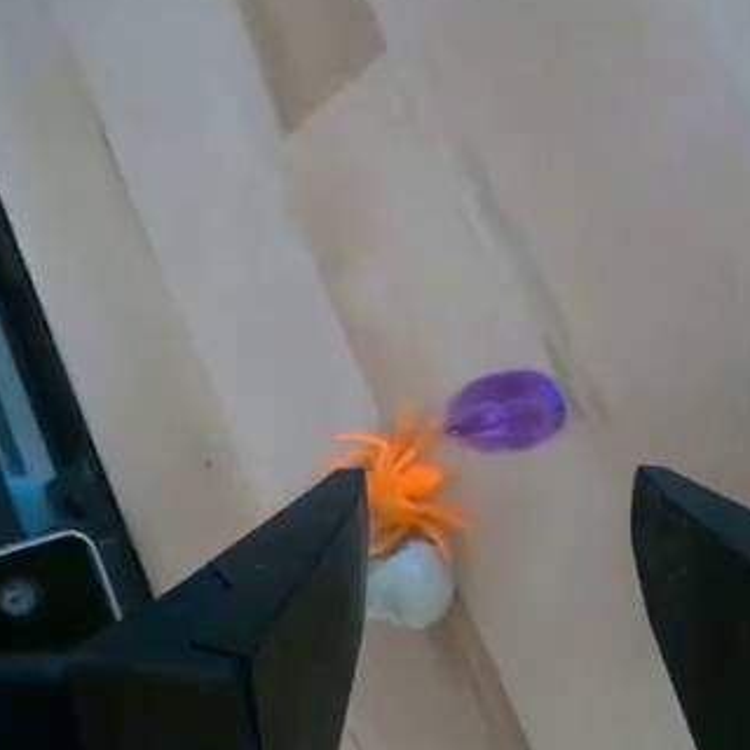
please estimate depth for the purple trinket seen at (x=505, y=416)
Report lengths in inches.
5.7 inches
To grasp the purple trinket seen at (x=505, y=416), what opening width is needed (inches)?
0.6 inches
